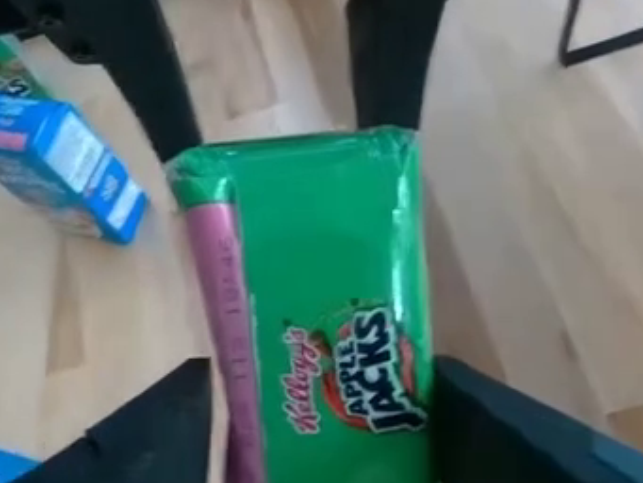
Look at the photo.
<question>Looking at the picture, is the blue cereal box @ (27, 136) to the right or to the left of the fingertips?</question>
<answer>left</answer>
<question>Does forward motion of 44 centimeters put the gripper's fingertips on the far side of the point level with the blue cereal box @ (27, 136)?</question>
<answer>yes</answer>
